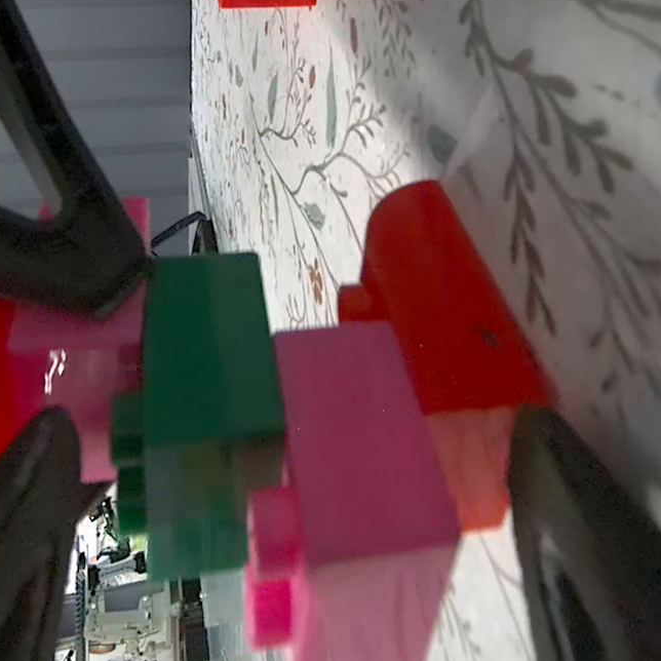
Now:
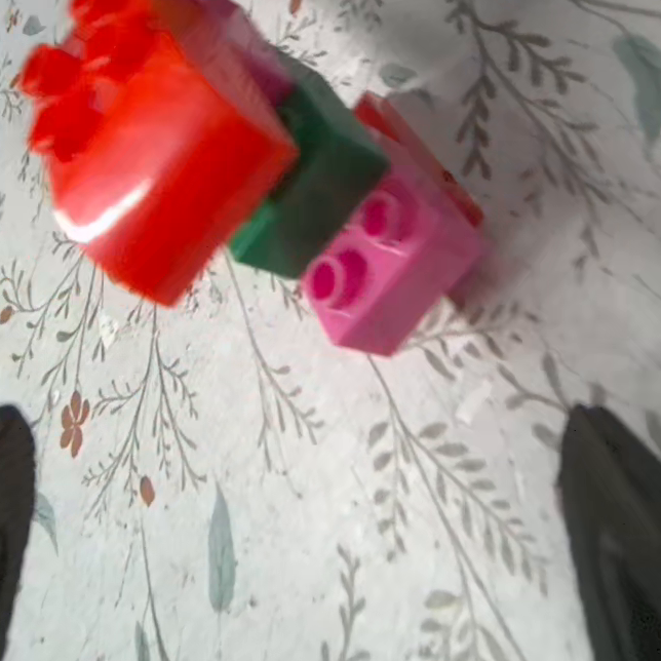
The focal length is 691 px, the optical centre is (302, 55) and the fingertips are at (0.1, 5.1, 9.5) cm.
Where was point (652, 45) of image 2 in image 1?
out of view
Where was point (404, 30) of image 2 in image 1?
[435, 73]
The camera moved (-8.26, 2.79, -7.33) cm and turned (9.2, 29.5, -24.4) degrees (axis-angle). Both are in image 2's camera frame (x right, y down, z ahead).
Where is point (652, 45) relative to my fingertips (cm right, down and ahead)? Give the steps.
Same point in image 1: out of view, so can't triangulate
Depth by eye ~ 15.5 cm
Right of the camera = (x - centre x) * depth / focal length = (652 - 302) * 15.5 / 691 = 7.9 cm
Down from the camera = (y - centre y) * depth / focal length = (45 - 55) * 15.5 / 691 = -0.2 cm
Offset = (right, down, depth) - fingertips = (7.9, -0.2, 15.5) - (0.1, 5.1, 9.5) = (7.8, -5.3, 6.0) cm
Would closing now pinch that exact spot? no
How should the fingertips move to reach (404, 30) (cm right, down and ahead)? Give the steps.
Same point in image 1: (435, 73)
Lens distortion: small
With the camera's turn undone = (435, 73) rotated by (-9.2, -29.5, 24.4) degrees = (32, 165)
Parallax in x = 32 - 404 = -372 px
Pixels from centre = 32 - 302 = -270 px
Depth = (focal length * move right - pixels from centre * move ahead) / parallax = (691 * (-8.26) - (-270) * (-7.33)) / (-372) = (-5707.66 - 1979.1) / (-372) = -7686.76 / (-372) = 20.7 cm
Right of the camera = (x - centre x) * depth / focal length = (404 - 302) * 20.7 / 691 = 3.1 cm
Down from the camera = (y - centre y) * depth / focal length = (30 - 55) * 20.7 / 691 = -0.7 cm
Offset = (right, down, depth) - fingertips = (3.1, -0.7, 20.7) - (0.1, 5.1, 9.5) = (3.0, -5.8, 11.2) cm
Would closing now pinch that exact spot? no
